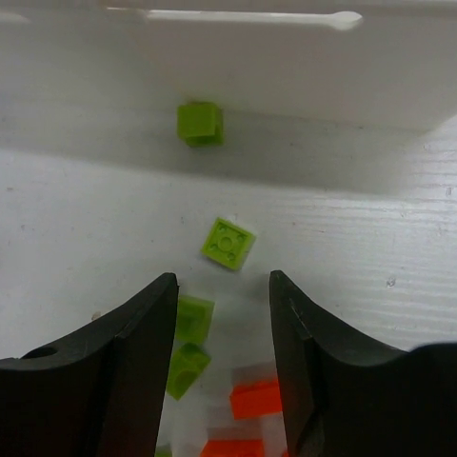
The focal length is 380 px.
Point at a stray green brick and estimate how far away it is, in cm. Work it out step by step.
Location: (228, 243)
Endpoints: (209, 235), (246, 253)
Span in the image = √((246 - 209)² + (253 - 235)²) = 41 px
Physical span ≈ 1.7 cm
Distance = focal length × physical span / span in the image = 380 × 1.7 / 41 = 15.8 cm
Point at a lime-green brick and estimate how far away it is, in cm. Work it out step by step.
Location: (199, 119)
Endpoints: (177, 124), (222, 124)
Span in the image = 222 - 177 = 45 px
Physical span ≈ 1.8 cm
Distance = focal length × physical span / span in the image = 380 × 1.8 / 45 = 15.2 cm
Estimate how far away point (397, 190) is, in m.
0.15
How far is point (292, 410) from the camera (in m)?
0.08
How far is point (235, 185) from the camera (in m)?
0.16
